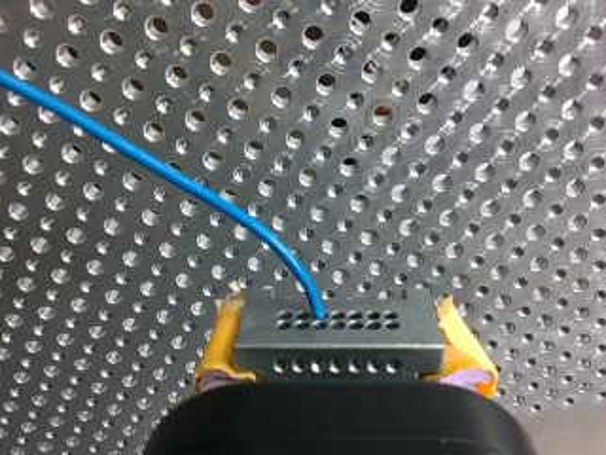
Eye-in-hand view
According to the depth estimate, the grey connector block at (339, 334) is 11.3 cm from the camera.
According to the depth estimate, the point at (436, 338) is 11.0 cm from the camera.
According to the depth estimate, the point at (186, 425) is 8.0 cm from the camera.
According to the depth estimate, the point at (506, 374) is 33.3 cm from the camera.
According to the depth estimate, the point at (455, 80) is 24.4 cm from the camera.
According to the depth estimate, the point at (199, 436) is 7.7 cm from the camera.
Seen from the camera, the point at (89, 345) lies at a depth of 33.3 cm.
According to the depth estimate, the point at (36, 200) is 28.0 cm from the camera.
